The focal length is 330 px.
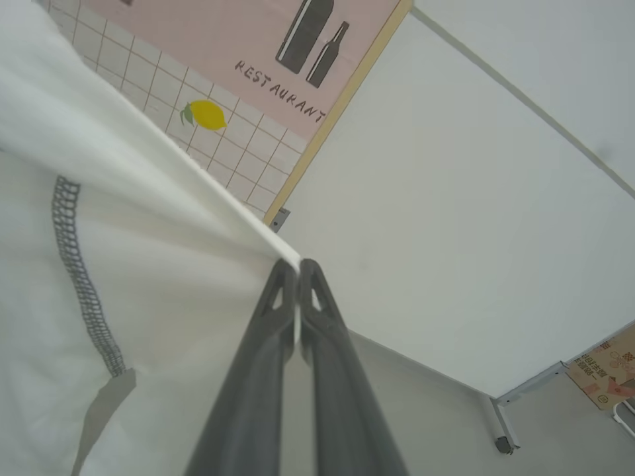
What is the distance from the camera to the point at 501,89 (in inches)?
28.88

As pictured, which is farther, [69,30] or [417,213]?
[417,213]

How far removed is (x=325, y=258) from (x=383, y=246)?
0.555 feet

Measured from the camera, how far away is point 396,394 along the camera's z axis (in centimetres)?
115.9

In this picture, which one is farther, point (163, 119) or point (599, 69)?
point (599, 69)

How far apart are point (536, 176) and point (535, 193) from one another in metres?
0.045

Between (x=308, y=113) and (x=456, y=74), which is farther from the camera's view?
(x=456, y=74)

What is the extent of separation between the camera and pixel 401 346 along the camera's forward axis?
1173 mm

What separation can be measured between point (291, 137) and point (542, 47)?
0.550 m

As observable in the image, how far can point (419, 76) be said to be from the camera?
717mm

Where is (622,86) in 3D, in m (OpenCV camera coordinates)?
(0.649, -0.323, 0.727)

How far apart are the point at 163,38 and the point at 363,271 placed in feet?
2.501

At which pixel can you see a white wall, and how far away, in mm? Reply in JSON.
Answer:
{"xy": [490, 231], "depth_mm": 919}

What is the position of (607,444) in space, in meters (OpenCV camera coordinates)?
(1.466, 1.046, 1.713)

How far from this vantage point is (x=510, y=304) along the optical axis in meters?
1.053

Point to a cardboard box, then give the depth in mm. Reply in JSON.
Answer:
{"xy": [626, 364], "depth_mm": 1853}

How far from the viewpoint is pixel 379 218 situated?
2.966ft

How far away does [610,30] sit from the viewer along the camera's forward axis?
0.669m

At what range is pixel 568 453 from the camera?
1458 mm
